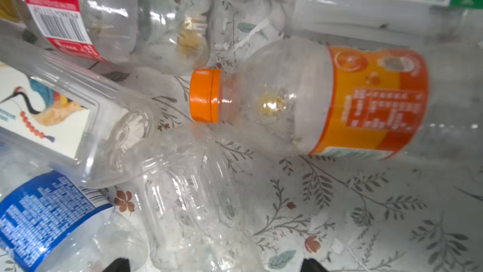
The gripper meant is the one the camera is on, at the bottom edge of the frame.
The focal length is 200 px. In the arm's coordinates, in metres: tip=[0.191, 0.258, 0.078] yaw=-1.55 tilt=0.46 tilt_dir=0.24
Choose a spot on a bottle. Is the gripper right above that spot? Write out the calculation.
Bottle: pixel (46, 106)
Where the gripper would land: (222, 219)
Offset right in the image ~ -0.087 m
Offset up in the image ~ 0.074 m
Image right, in the arm's axes = (cos(yaw), sin(yaw)) = (cos(-1.55), sin(-1.55)) = (0.021, -1.000)
Image up, in the arm's axes = (-sin(yaw), cos(yaw)) = (1.000, 0.021)
Move = offset right * image right + offset up * image up = -0.087 * (0.021, -1.000) + 0.074 * (1.000, 0.021) = (0.072, 0.089) m
Target = tip + move = (0.191, 0.258) + (0.072, 0.089) = (0.263, 0.347) m
Distance to move = sqrt(0.072**2 + 0.089**2) = 0.114 m
Lined up (within 0.02 m)? 0.114 >= 0.02, so no
